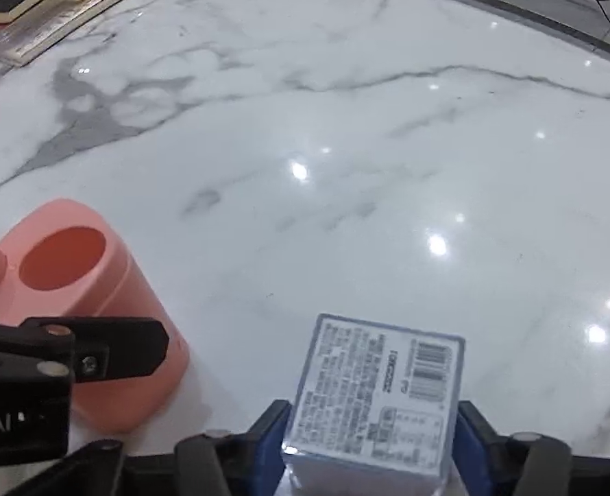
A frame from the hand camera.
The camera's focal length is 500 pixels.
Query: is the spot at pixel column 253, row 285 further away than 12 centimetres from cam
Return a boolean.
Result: true
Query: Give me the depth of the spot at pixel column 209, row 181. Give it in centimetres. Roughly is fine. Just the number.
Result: 27
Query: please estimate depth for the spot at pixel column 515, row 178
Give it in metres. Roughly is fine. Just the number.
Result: 0.25
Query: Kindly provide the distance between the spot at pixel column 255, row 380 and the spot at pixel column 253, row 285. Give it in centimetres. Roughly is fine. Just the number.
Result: 4
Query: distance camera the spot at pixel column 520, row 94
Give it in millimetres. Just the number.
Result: 296
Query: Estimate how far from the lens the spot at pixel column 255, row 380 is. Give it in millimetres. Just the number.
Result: 195
